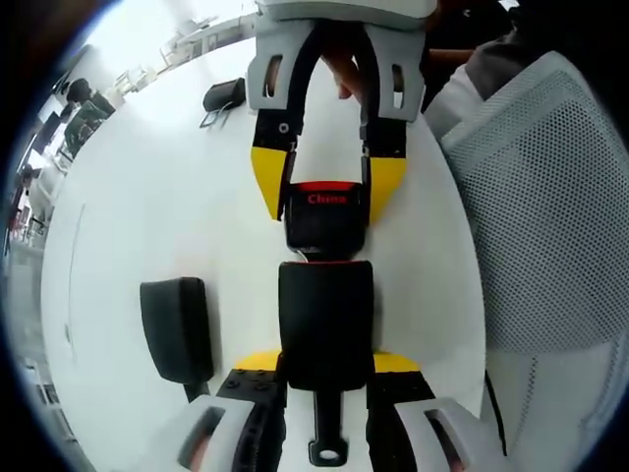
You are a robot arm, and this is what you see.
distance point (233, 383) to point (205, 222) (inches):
5.0
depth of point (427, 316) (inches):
5.1
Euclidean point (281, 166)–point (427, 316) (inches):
5.3
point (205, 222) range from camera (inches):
5.8
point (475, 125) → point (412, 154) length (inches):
3.0
